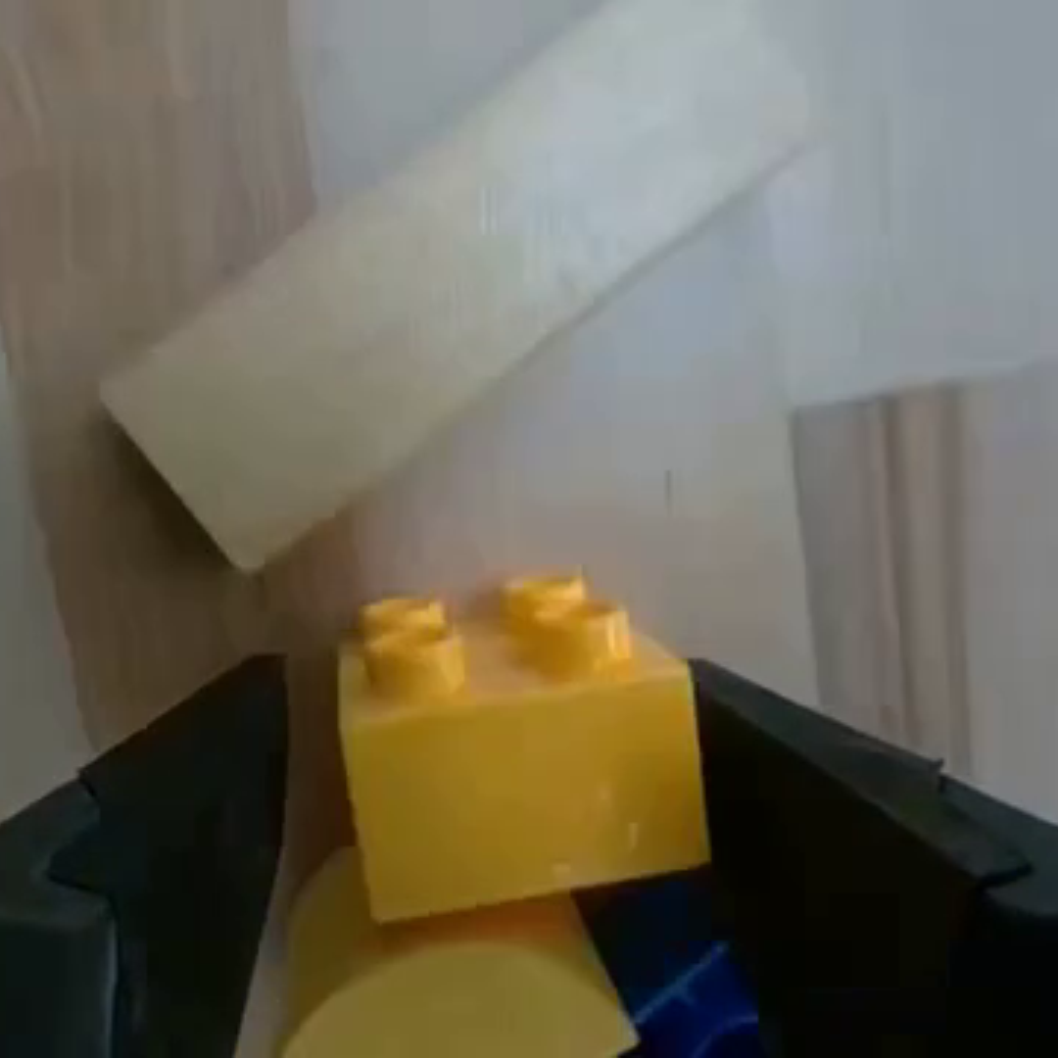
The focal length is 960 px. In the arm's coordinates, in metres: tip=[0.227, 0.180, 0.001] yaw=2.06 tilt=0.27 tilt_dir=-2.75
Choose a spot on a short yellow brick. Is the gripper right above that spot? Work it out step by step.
Short yellow brick: at (515, 771)
Going straight down, the gripper lands at: (489, 697)
Gap right in the picture ≈ -0.001 m
Gap up in the picture ≈ 0.002 m
Picture right, in the arm's axes = (cos(yaw), sin(yaw)) = (cos(2.06), sin(2.06)) = (-0.470, 0.883)
Picture up, in the arm's axes = (-sin(yaw), cos(yaw)) = (-0.883, -0.470)
Move = gap right · picture right + gap up · picture up = -0.001 · (-0.470, 0.883) + 0.002 · (-0.883, -0.470) = (-0.001, -0.002) m
Target = tip + move = (0.227, 0.180) + (-0.001, -0.002) = (0.226, 0.178) m
Distance to move = √((-0.001)² + (-0.002)²) = 0.002 m
Lined up (within 0.02 m)? 0.002 < 0.02, so yes
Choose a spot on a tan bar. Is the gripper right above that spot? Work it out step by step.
Tan bar: at (454, 265)
Going straight down, the gripper lands at: (489, 697)
Gap right in the picture ≈ -0.006 m
Gap up in the picture ≈ 0.047 m
Picture right, in the arm's axes = (cos(yaw), sin(yaw)) = (cos(2.06), sin(2.06)) = (-0.470, 0.883)
Picture up, in the arm's axes = (-sin(yaw), cos(yaw)) = (-0.883, -0.470)
Move = gap right · picture right + gap up · picture up = -0.006 · (-0.470, 0.883) + 0.047 · (-0.883, -0.470) = (-0.039, -0.027) m
Target = tip + move = (0.227, 0.180) + (-0.039, -0.027) = (0.188, 0.153) m
Distance to move = √((-0.039)² + (-0.027)²) = 0.047 m
Lined up (within 0.02 m)? 0.047 ≥ 0.02, so no
